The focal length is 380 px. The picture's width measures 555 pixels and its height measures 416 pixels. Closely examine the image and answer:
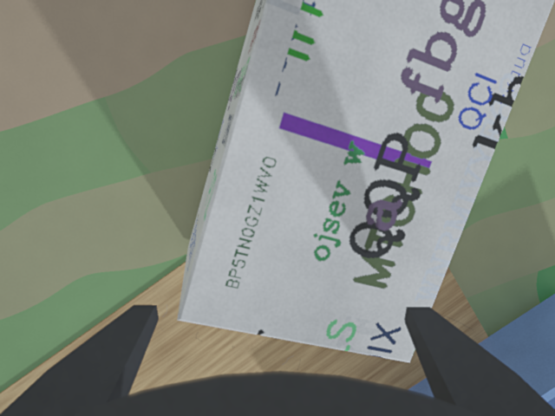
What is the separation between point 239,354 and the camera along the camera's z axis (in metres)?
0.174

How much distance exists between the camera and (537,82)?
17.1cm

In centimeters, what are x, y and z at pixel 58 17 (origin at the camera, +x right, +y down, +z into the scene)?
(-7.7, -6.7, 13.3)

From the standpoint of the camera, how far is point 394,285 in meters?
0.108

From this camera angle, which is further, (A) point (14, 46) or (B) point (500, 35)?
(A) point (14, 46)

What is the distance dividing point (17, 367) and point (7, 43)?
12.7 cm

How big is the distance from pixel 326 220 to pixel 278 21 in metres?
0.050

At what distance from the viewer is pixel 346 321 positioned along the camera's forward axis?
0.108m

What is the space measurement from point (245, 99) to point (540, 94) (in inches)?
6.09

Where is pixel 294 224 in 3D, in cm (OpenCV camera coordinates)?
(0.4, 0.4, 9.9)

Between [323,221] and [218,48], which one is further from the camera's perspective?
[218,48]

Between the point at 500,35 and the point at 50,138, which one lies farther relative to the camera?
the point at 50,138

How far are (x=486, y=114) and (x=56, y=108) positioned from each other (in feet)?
0.468

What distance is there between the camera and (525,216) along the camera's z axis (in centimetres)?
18.6

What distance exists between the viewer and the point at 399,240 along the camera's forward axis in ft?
0.346

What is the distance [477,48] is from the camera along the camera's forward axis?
9.7 cm

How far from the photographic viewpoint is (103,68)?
5.48 inches

